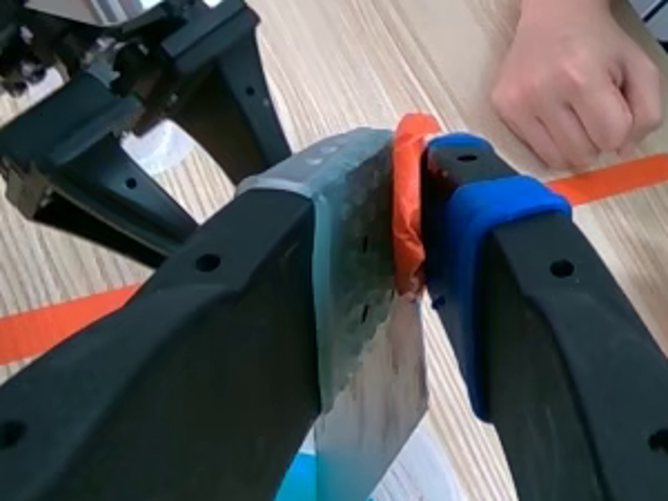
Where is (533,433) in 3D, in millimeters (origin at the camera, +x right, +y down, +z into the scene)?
(20, 18, 87)

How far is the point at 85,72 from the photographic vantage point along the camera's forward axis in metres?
0.238

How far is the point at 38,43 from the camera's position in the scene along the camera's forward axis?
0.235 meters

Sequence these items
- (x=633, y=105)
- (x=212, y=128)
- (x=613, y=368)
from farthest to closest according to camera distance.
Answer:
(x=633, y=105), (x=212, y=128), (x=613, y=368)

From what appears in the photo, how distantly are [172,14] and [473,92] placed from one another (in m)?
0.316

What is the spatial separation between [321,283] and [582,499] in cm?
4.7

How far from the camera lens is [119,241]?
256mm

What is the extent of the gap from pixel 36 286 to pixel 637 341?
356mm

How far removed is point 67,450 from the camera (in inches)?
2.69

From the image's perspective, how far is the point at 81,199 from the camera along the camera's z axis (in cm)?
23.4

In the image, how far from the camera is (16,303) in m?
0.393

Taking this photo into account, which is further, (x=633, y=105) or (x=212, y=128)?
(x=633, y=105)

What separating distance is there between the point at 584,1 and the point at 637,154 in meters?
0.107

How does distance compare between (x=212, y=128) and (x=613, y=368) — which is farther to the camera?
(x=212, y=128)

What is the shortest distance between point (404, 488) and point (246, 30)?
0.184 m

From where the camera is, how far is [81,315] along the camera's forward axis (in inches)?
15.64

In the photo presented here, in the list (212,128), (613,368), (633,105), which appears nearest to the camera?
(613,368)

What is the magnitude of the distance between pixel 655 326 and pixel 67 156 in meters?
0.357

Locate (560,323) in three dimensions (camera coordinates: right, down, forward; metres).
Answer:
(0.021, 0.007, 0.079)

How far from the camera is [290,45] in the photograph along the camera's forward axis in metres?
0.506

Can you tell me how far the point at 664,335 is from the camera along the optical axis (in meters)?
0.477

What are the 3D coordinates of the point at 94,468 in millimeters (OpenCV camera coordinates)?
(-17, 16, 69)
